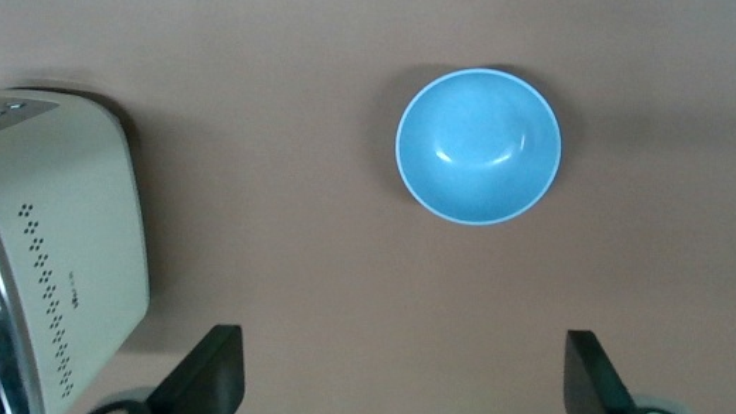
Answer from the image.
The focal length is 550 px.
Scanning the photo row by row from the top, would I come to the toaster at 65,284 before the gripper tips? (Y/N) Y
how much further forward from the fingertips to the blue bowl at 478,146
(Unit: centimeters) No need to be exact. 34 centimeters
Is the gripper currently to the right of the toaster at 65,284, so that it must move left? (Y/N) Y
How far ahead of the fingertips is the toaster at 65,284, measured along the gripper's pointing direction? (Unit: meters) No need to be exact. 0.24 meters
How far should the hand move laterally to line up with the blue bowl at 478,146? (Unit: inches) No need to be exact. Right: 2 inches
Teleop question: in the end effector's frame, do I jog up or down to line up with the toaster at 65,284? Down
